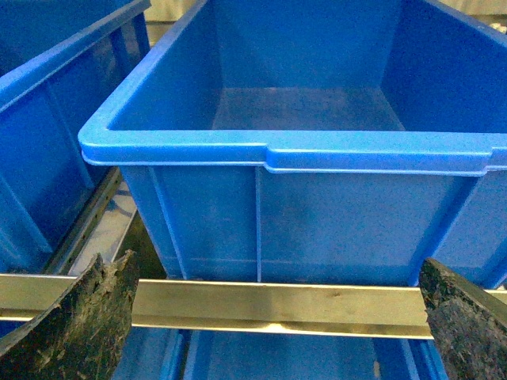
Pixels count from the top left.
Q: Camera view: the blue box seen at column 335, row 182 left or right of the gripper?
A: right
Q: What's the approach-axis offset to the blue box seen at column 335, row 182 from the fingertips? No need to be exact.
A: 9cm
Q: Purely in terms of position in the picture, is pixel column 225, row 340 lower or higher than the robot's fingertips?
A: lower
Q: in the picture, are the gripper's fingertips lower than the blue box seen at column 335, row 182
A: yes
